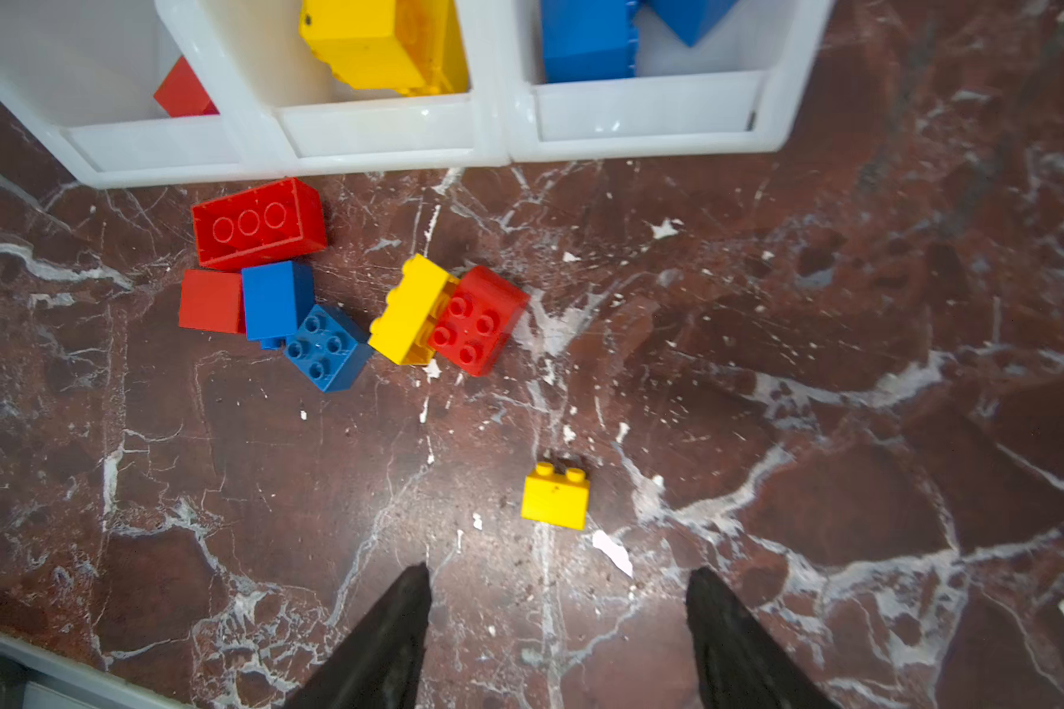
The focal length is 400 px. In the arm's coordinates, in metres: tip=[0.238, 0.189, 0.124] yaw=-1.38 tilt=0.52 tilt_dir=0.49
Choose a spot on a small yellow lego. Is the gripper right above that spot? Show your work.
Small yellow lego: pixel (557, 496)
Where the gripper would land: (586, 464)
Offset right in the picture ~ -0.013 m
Offset up in the picture ~ -0.011 m
Picture right, in the arm's axes = (cos(yaw), sin(yaw)) = (cos(-1.38), sin(-1.38)) = (0.190, -0.982)
Picture up, in the arm's axes = (-sin(yaw), cos(yaw)) = (0.982, 0.190)
Move = offset right * picture right + offset up * picture up = -0.013 * (0.190, -0.982) + (-0.011) * (0.982, 0.190) = (-0.013, 0.011) m
Target = tip + move = (0.238, 0.189) + (-0.013, 0.011) = (0.225, 0.200) m
Distance to move = sqrt((-0.013)**2 + 0.011**2) = 0.017 m
Lined up (within 0.02 m)? 0.017 < 0.02, so yes
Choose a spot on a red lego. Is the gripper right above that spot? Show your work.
Red lego: pixel (258, 227)
Where the gripper would land: (586, 464)
Offset right in the picture ~ -0.175 m
Offset up in the picture ~ 0.119 m
Picture right, in the arm's axes = (cos(yaw), sin(yaw)) = (cos(-1.38), sin(-1.38)) = (0.190, -0.982)
Picture up, in the arm's axes = (-sin(yaw), cos(yaw)) = (0.982, 0.190)
Move = offset right * picture right + offset up * picture up = -0.175 * (0.190, -0.982) + 0.119 * (0.982, 0.190) = (0.084, 0.194) m
Target = tip + move = (0.238, 0.189) + (0.084, 0.194) = (0.322, 0.383) m
Distance to move = sqrt(0.084**2 + 0.194**2) = 0.211 m
Lined up (within 0.02 m)? 0.211 >= 0.02, so no
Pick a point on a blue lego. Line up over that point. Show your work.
Blue lego: pixel (328, 350)
Where the gripper would land: (586, 464)
Offset right in the picture ~ -0.132 m
Offset up in the picture ~ 0.056 m
Picture right, in the arm's axes = (cos(yaw), sin(yaw)) = (cos(-1.38), sin(-1.38)) = (0.190, -0.982)
Picture up, in the arm's axes = (-sin(yaw), cos(yaw)) = (0.982, 0.190)
Move = offset right * picture right + offset up * picture up = -0.132 * (0.190, -0.982) + 0.056 * (0.982, 0.190) = (0.030, 0.140) m
Target = tip + move = (0.238, 0.189) + (0.030, 0.140) = (0.268, 0.329) m
Distance to move = sqrt(0.030**2 + 0.140**2) = 0.143 m
Lined up before the move (within 0.02 m)? 0.143 >= 0.02, so no
